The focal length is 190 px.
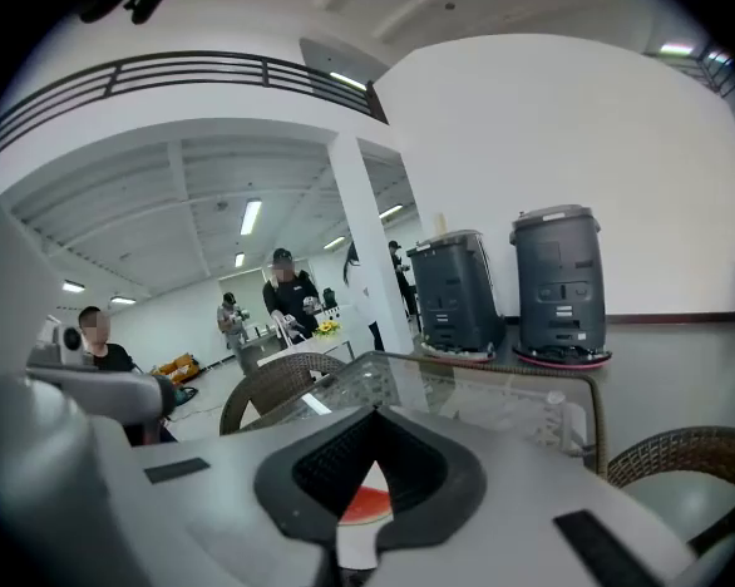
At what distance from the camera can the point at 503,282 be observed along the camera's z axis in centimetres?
164.2

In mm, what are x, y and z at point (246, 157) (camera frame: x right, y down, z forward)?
(-1312, -1489, 1671)

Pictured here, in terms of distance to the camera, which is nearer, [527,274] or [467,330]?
[527,274]

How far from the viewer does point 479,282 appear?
1284 millimetres

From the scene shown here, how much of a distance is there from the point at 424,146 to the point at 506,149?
34.87 inches

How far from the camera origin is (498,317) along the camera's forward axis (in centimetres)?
140.4

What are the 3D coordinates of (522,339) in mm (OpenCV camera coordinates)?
(1129, 316, 1117)

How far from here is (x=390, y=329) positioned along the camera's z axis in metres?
1.725

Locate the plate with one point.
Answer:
(351, 536)

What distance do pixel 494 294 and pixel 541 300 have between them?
0.462 metres

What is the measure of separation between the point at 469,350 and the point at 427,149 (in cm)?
212.4

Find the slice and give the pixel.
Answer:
(368,498)

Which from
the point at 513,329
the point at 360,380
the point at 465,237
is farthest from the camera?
the point at 513,329

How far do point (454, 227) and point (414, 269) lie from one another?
2.624ft

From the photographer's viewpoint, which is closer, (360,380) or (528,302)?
(360,380)

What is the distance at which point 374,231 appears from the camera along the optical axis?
66.21 inches

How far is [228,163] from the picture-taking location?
1620mm

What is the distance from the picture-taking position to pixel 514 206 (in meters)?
1.389

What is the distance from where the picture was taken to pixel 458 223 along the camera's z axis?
72.16 inches
